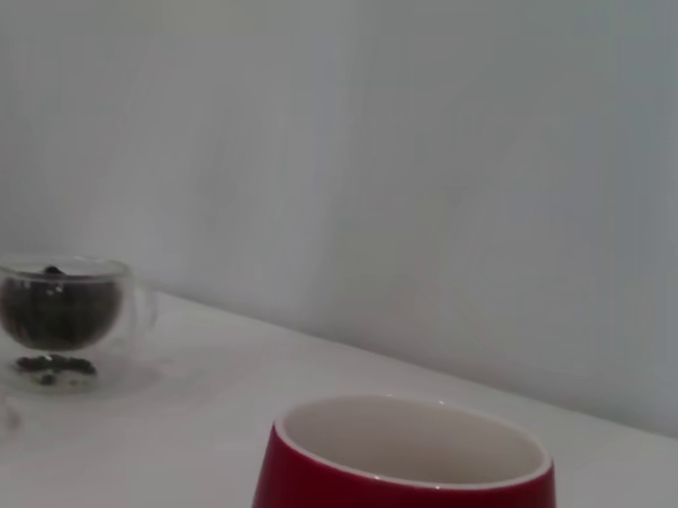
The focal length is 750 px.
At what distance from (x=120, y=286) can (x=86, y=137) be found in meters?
0.358

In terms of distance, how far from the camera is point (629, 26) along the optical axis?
48.3cm

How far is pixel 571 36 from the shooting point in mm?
503

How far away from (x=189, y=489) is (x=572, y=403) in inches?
11.36

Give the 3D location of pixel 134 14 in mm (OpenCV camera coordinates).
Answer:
(-194, -228, 725)

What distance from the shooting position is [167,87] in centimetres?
71.5

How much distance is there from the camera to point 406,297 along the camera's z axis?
597mm

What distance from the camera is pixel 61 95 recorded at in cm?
79.8

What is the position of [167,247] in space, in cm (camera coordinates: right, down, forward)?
(-16.7, -0.6, 74.1)

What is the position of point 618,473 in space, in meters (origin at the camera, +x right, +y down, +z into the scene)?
(0.160, 0.126, 0.434)

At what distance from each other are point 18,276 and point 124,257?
32.8 cm

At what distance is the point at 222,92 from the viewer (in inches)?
26.71

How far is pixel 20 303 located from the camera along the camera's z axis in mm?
451

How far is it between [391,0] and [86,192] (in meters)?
0.397

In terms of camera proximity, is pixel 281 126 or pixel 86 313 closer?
pixel 86 313

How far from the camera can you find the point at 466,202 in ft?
1.834

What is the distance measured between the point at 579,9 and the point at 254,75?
11.01 inches

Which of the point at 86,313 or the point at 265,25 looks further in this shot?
the point at 265,25

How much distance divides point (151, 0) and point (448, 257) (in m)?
0.376

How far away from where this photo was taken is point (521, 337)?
548 millimetres
